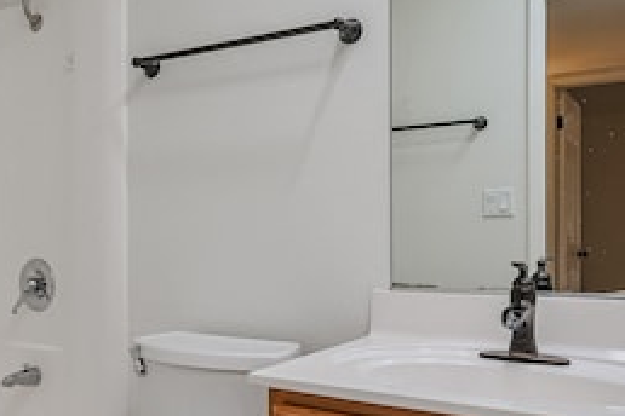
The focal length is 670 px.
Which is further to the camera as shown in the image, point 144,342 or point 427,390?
point 144,342

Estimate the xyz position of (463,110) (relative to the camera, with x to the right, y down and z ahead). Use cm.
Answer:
(32, -22, 156)

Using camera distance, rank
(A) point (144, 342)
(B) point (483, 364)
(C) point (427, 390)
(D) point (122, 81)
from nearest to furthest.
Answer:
(C) point (427, 390) → (B) point (483, 364) → (A) point (144, 342) → (D) point (122, 81)

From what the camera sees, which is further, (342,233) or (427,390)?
(342,233)

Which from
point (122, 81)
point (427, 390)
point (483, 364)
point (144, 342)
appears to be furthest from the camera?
point (122, 81)

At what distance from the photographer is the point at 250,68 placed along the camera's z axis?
1.73 m

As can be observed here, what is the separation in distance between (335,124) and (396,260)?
350 millimetres

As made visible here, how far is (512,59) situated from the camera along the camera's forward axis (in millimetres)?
1533

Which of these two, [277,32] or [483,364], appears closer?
[483,364]

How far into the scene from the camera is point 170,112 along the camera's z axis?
1837 mm

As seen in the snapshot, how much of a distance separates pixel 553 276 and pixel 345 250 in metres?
0.44

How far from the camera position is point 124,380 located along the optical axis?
6.17 feet

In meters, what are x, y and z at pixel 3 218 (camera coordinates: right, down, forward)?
(-1.03, 0.04, 2.08)

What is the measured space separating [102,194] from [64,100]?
34 cm

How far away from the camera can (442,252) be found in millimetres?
1539

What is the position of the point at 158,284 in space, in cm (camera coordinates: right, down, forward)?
(-44, 22, 185)

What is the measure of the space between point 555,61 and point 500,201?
307 millimetres

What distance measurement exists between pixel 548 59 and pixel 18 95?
5.08ft

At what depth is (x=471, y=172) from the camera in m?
1.55

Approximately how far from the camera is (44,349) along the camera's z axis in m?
1.97

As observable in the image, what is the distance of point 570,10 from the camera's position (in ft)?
4.87

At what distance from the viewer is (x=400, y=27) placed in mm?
1572

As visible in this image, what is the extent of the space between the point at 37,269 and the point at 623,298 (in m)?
1.57
